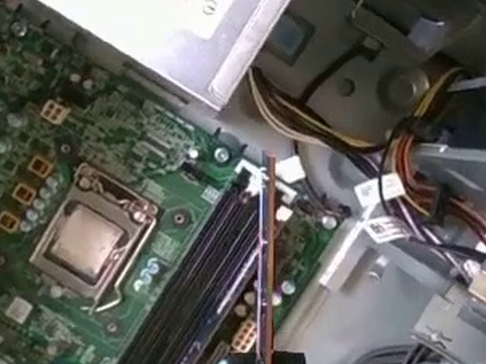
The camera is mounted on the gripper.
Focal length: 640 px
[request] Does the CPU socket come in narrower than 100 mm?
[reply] yep
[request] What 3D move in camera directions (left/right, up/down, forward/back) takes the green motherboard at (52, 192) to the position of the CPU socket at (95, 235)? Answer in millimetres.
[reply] right by 24 mm, then down by 25 mm, then forward by 1 mm
